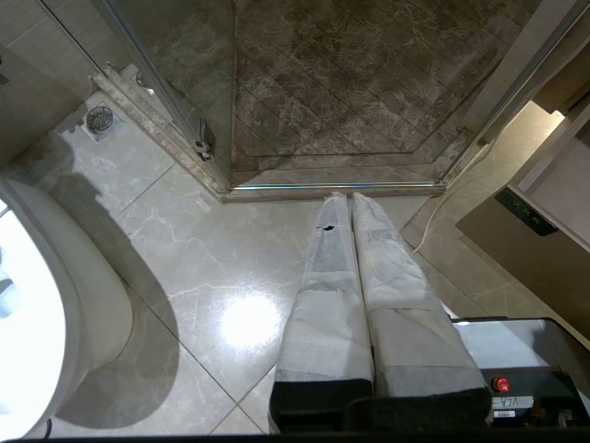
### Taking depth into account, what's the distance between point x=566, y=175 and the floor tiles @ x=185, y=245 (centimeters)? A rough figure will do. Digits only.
90

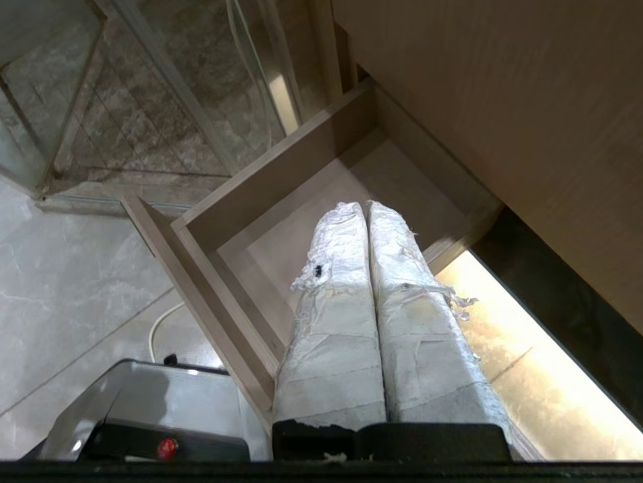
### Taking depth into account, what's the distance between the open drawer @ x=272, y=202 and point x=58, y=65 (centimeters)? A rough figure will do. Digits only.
96

